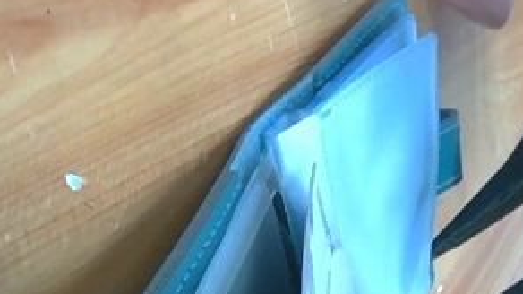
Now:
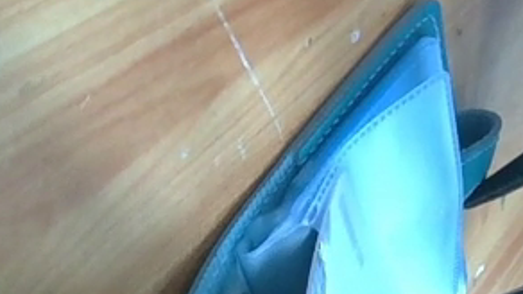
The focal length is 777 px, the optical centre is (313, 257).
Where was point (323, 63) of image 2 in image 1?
[324, 3]
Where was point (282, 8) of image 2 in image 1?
out of view
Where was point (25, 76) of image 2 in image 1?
out of view
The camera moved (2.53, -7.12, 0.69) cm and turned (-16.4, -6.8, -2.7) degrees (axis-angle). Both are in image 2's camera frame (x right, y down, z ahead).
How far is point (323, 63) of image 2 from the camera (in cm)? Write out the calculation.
Match in image 1: (324, 3)
Lens distortion: small
With the camera's turn undone = (324, 3) rotated by (16.4, 6.8, 2.7) degrees = (446, -278)
Parallax in y = -278 - 63 = -341 px
Pixels from centre = -278 - 257 = -535 px
Depth = (focal length * move down - pixels from centre * move ahead) / parallax = (777 * (-7.12) - (-535) * 0.69) / (-341) = (-5532.24 - (-369.15)) / (-341) = -5163.09 / (-341) = 15.1 cm
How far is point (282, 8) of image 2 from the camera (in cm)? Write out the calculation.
Match in image 1: out of view, so can't triangulate
Depth by eye ~ 13.5 cm
